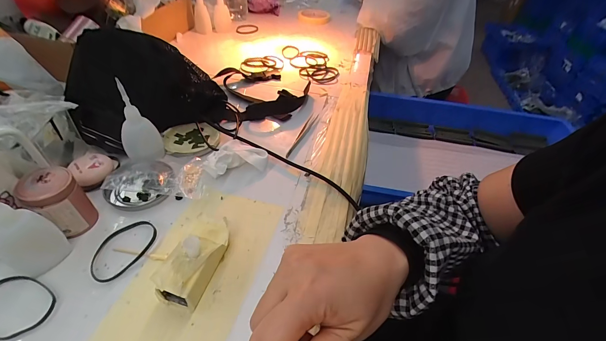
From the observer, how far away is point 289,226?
33.5 cm

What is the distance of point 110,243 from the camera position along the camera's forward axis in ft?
1.001

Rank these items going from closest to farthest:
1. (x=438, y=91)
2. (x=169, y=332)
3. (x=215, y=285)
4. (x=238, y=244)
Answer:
1. (x=169, y=332)
2. (x=215, y=285)
3. (x=238, y=244)
4. (x=438, y=91)

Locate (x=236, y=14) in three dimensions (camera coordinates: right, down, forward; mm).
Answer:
(-199, -470, 863)

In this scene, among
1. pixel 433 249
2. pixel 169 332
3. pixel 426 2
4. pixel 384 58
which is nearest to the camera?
pixel 433 249

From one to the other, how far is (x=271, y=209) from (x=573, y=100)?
276.8cm

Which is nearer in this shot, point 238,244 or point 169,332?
point 169,332

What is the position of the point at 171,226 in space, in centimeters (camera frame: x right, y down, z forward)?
(-14.9, 6.4, 32.4)

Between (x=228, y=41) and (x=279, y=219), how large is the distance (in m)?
0.590

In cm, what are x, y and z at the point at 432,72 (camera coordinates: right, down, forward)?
(44.3, -33.5, 97.7)

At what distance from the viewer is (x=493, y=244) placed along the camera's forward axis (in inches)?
12.05

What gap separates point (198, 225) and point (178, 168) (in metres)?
0.117

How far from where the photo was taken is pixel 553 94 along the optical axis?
7.124 ft

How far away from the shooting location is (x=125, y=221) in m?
0.323

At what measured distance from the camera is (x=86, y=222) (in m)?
0.308

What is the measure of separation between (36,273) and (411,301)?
13.50 inches

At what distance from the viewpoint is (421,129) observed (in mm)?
771

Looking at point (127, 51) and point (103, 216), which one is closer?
point (103, 216)

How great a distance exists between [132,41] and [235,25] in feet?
1.618

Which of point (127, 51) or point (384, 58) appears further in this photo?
point (384, 58)

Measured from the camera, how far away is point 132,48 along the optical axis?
1.257 ft

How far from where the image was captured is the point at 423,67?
3.209 feet

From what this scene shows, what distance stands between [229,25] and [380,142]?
523 millimetres
